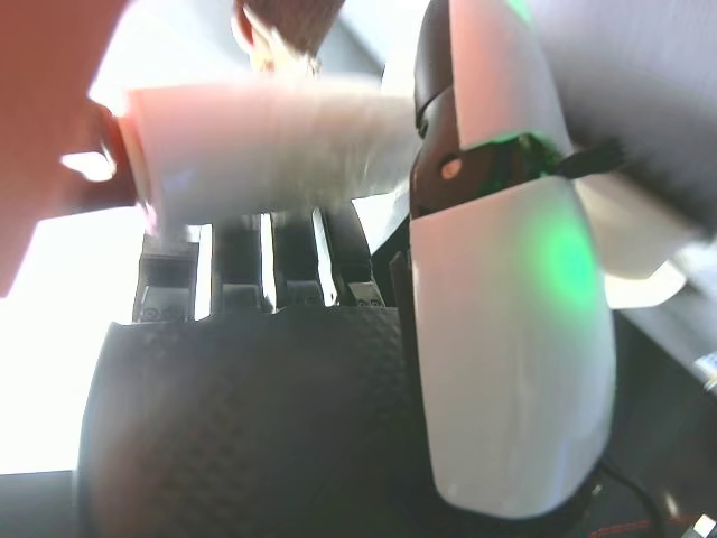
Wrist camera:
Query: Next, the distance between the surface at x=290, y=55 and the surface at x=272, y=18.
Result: roughly 23 millimetres
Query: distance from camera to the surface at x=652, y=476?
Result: I'd estimate 557 millimetres.
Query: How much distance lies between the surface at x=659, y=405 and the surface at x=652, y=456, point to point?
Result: Best guess: 88 millimetres.
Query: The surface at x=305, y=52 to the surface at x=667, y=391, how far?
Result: About 697 millimetres.
